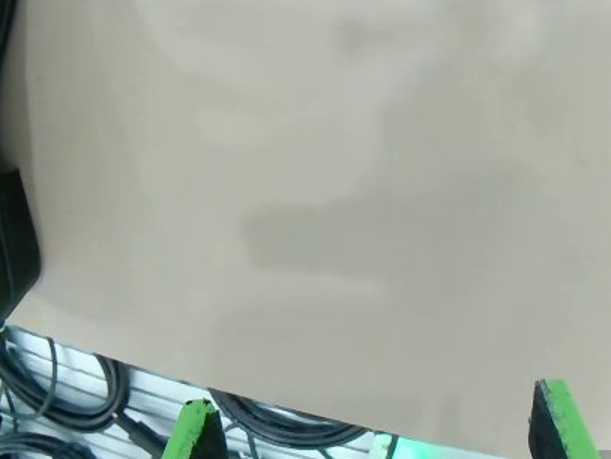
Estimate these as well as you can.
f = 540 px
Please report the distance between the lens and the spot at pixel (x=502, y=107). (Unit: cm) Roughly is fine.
19
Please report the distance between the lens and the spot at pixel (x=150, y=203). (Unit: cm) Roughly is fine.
25
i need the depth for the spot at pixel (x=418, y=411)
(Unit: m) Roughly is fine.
0.26
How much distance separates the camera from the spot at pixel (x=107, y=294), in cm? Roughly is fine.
28
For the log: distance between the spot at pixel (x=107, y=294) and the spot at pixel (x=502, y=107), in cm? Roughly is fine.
21
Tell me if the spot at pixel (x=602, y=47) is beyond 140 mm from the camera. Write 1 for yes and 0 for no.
1
